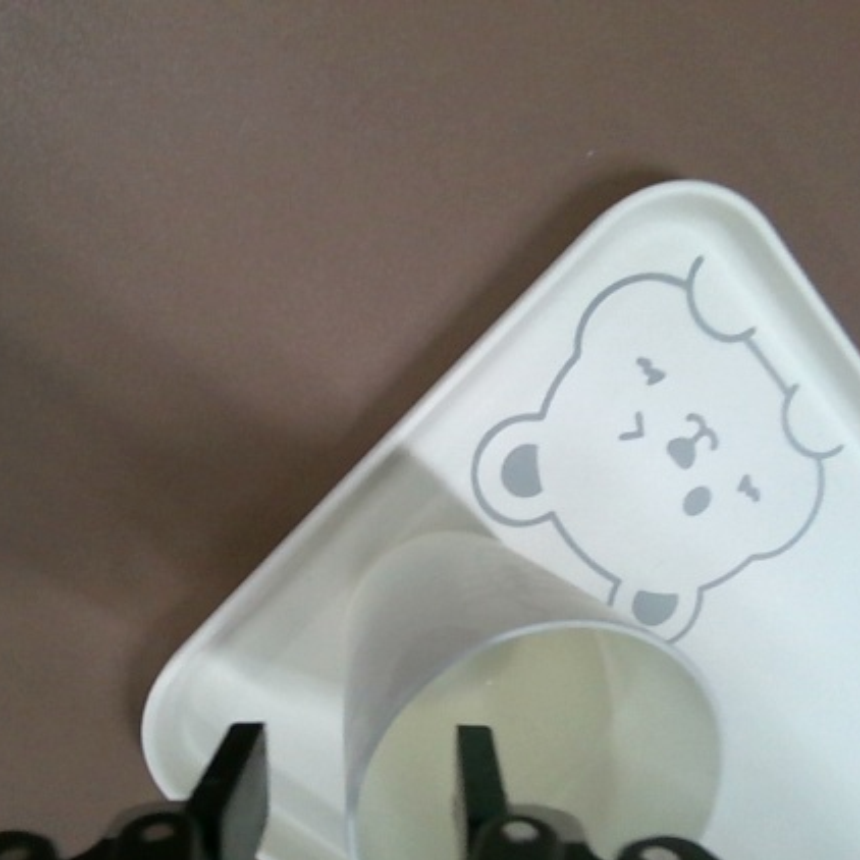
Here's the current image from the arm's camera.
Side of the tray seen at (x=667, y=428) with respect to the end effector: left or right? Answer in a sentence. For the tray seen at (x=667, y=428), it's right.
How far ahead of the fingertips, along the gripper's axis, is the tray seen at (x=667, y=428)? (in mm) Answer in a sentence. That'd be 67 millimeters.
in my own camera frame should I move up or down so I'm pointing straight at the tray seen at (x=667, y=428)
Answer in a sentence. Move the hand up.
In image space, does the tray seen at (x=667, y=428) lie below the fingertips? No.
